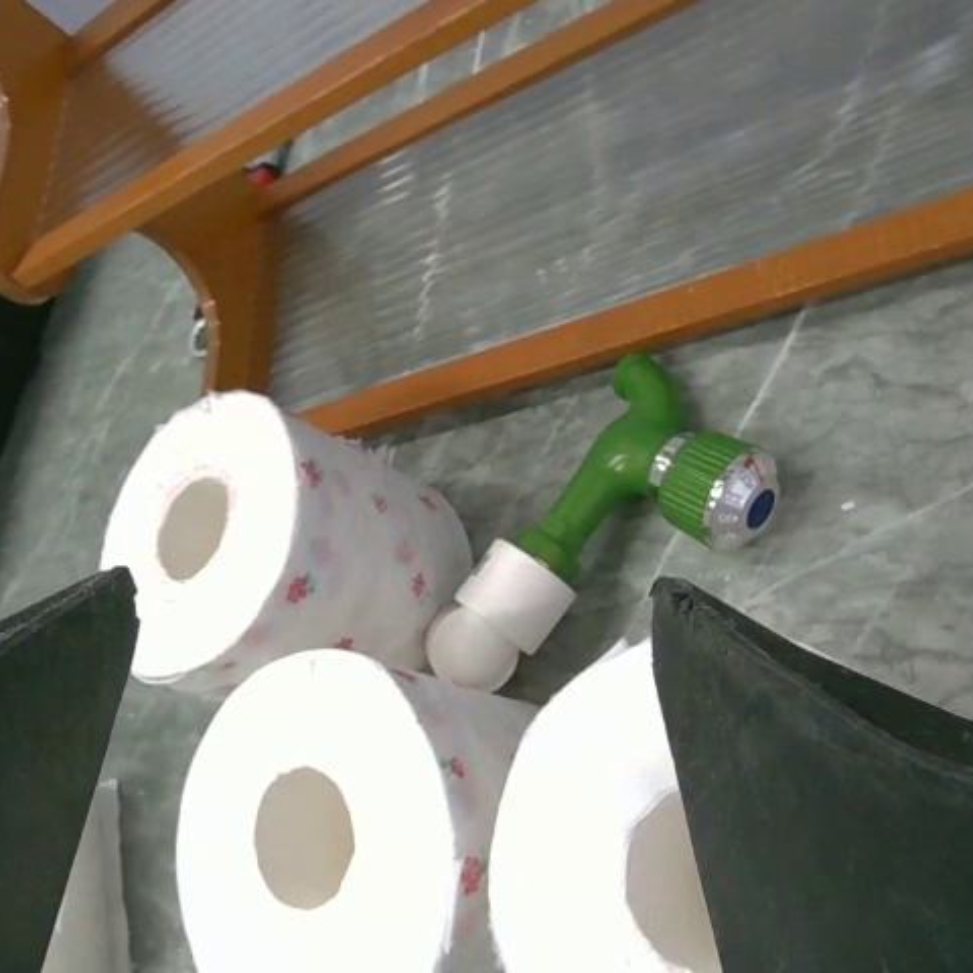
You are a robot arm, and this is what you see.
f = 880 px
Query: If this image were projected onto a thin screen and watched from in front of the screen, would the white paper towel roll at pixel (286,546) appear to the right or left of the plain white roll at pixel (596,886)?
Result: Left.
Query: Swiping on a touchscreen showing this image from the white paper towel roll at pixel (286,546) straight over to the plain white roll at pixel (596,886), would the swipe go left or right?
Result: Right.
